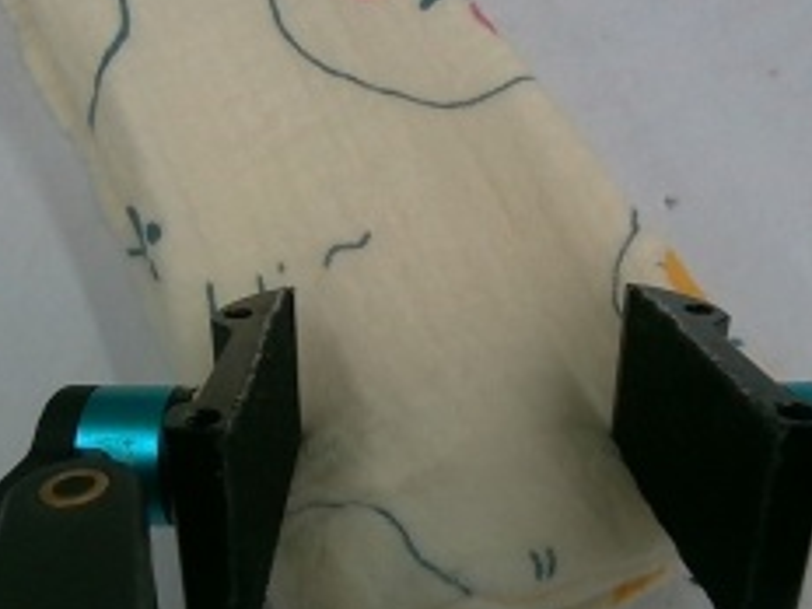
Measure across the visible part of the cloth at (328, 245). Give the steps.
Actual size ≈ 6.8 cm
Edges: (158, 323), (572, 136)
Size in the image = √((572 - 158)² + (323 - 136)²) = 454 px
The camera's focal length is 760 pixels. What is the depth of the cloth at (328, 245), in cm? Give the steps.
Depth = focal length × actual size / size in the image = 760 × 6.8 / 454 = 11.4 cm
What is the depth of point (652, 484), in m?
0.084
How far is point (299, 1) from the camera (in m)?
0.143
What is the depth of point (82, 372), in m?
0.120
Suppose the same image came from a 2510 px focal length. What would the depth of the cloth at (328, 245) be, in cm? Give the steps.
Depth = focal length × actual size / size in the image = 2510 × 6.8 / 454 = 37.6 cm
